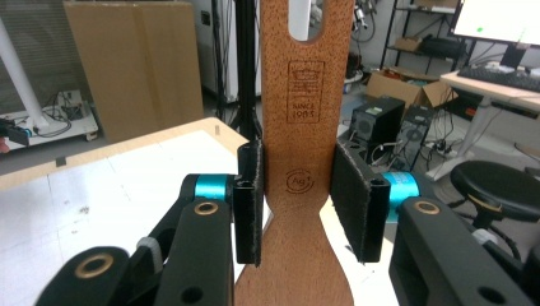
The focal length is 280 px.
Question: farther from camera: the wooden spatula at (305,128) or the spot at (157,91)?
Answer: The spot at (157,91)

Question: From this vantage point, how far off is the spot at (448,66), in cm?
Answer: About 264.5cm

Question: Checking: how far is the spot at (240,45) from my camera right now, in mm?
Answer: About 1519mm

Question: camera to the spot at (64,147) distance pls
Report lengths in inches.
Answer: About 75.1in

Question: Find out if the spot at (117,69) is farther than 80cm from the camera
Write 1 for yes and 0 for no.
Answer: 1

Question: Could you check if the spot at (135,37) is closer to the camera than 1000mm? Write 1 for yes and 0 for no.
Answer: 0

